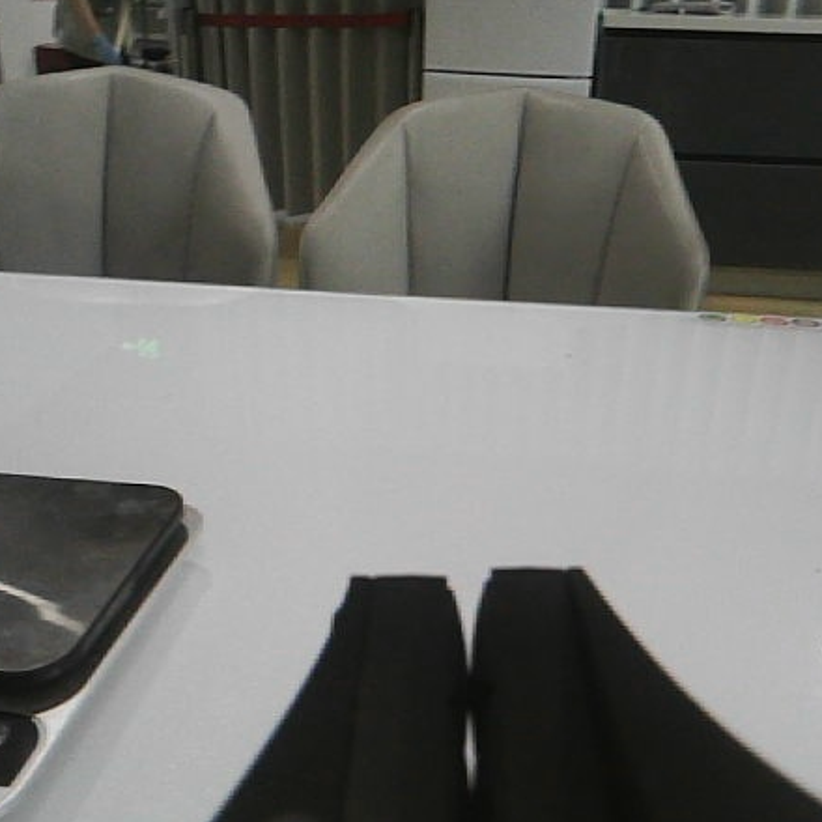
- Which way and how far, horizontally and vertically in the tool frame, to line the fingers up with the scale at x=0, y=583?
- Left: 0.195 m, down: 0.145 m.
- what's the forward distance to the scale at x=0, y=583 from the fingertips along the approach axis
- About 0.241 m.
